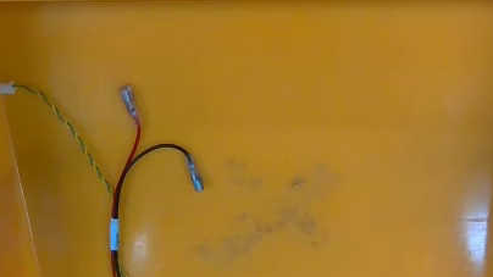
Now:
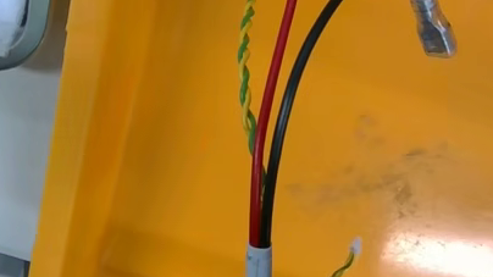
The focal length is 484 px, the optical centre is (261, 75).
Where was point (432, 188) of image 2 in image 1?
[332, 210]
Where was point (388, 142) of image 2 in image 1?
[267, 179]
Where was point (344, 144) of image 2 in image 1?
[227, 193]
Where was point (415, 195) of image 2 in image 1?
[319, 222]
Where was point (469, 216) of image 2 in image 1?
[383, 227]
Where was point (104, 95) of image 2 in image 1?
out of view
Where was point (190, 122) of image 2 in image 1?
[80, 216]
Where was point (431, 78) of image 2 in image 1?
[277, 106]
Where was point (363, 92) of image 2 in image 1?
[220, 139]
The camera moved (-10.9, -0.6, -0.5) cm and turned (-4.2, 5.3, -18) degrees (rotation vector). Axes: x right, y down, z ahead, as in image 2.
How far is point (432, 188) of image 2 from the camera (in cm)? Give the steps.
In image 1: (332, 210)
Lens distortion: small
Without the rotation = (332, 210) rotated by (4.2, -5.3, 18) degrees = (248, 180)
Parallax in x = 248 − 432 = -184 px
Pixels from centre = 248 − 261 = -13 px
Depth = (focal length × move right − pixels from centre × move ahead) ÷ parallax = (484 × (-10.9) − (-13) × (-0.5)) ÷ (-184) = (-5275.6 − 6.5) ÷ (-184) = -5282.1 ÷ (-184) = 28.7 cm
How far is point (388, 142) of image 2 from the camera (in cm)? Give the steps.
In image 1: (267, 179)
Lens distortion: small
Without the rotation = (267, 179) rotated by (4.2, -5.3, 18) degrees = (196, 133)
Parallax in x = 196 − 388 = -192 px
Pixels from centre = 196 − 261 = -65 px
Depth = (focal length × move right − pixels from centre × move ahead) ÷ parallax = (484 × (-10.9) − (-65) × (-0.5)) ÷ (-192) = (-5275.6 − 32.5) ÷ (-192) = -5308.1 ÷ (-192) = 27.6 cm
